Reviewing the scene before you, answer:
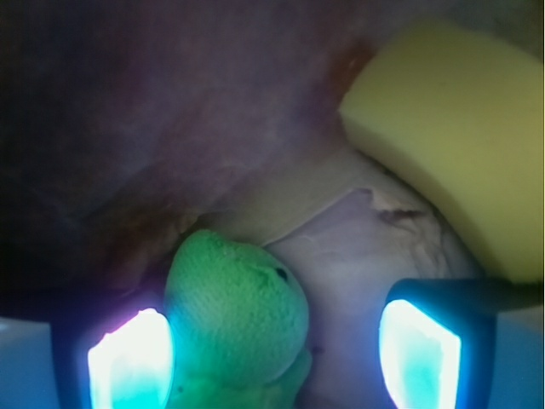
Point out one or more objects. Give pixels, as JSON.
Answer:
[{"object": "green animal", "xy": [238, 315]}, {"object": "yellow sponge", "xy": [451, 118]}]

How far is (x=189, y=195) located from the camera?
0.322 feet

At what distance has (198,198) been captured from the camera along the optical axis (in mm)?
98
